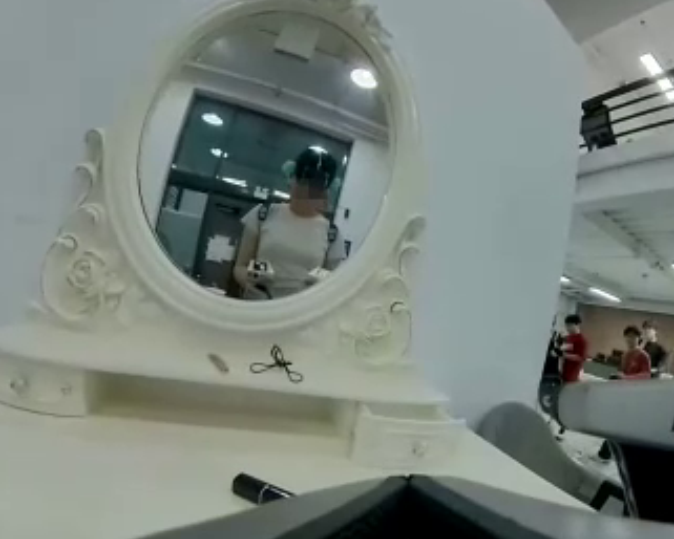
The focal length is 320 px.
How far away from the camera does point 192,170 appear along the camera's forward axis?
0.565 m

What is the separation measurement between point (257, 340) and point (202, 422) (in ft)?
0.522

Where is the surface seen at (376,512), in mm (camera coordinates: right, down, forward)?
(8, 67, 72)

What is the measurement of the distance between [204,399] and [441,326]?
1.611 feet

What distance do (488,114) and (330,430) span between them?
2.621ft

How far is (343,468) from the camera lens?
0.379 m

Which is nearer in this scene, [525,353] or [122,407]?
[122,407]

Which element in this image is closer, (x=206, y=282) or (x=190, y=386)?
(x=190, y=386)

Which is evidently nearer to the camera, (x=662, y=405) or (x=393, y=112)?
(x=662, y=405)

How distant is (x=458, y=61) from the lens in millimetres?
684

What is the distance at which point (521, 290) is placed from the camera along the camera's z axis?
74.5 cm

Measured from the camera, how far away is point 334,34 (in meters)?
0.622

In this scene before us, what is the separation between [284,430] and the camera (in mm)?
469

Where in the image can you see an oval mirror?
(278, 166)

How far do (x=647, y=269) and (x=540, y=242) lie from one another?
12.956 feet

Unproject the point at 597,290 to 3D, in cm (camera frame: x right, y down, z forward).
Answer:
(334.3, 15.9, 325.2)

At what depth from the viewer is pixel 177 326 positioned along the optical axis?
1.673 feet

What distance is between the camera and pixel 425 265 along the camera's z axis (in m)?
0.647
